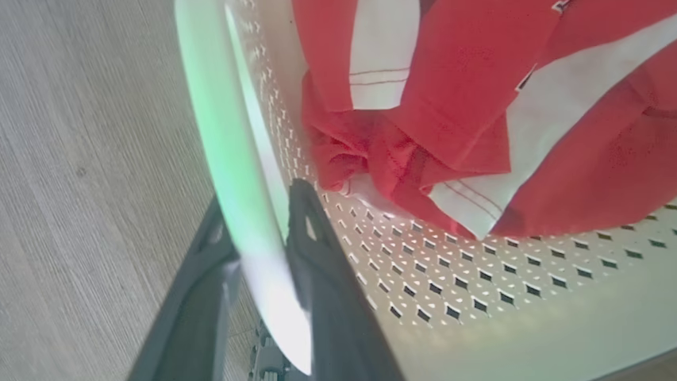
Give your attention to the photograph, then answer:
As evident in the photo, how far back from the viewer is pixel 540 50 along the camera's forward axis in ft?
0.52

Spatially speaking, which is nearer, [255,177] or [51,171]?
[255,177]

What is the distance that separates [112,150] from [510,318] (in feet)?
1.22

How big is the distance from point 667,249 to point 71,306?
1.655 feet

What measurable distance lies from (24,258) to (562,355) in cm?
47.8

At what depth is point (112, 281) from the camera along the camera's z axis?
408 millimetres

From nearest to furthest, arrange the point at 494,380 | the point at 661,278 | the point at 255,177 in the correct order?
1. the point at 255,177
2. the point at 494,380
3. the point at 661,278

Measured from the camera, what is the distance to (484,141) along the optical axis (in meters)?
0.18

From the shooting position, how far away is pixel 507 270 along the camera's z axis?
8.24 inches

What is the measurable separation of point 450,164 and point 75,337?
0.46 metres

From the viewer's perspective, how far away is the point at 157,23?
13.75 inches

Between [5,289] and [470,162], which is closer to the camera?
[470,162]

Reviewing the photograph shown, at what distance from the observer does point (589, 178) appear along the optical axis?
20.6 cm

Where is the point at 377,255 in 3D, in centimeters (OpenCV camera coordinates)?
(1.9, 3.3, 20.9)

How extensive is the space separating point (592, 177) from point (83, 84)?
417mm

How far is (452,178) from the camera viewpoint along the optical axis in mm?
191

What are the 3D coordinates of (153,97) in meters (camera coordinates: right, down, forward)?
(-0.188, -0.094, 0.367)

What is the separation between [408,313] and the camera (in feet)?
0.65

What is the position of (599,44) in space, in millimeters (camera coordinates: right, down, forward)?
(99, -56, 155)

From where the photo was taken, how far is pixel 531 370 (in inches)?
7.07

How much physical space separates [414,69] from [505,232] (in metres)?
0.10

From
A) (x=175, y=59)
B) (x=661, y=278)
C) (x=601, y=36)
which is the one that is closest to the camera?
(x=601, y=36)

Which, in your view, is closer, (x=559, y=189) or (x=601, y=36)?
(x=601, y=36)
